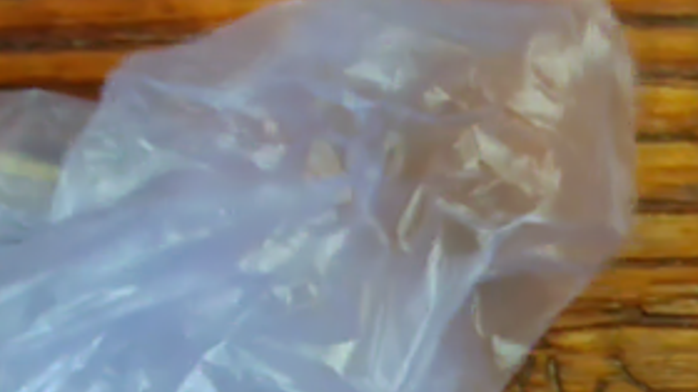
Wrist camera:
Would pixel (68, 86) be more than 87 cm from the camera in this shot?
Nope
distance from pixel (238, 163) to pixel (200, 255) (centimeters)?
3.0 cm
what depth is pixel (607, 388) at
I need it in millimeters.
399 mm
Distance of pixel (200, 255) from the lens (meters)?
0.321 m
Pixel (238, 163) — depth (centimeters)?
33.1 cm
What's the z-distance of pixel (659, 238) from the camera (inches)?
15.8 in
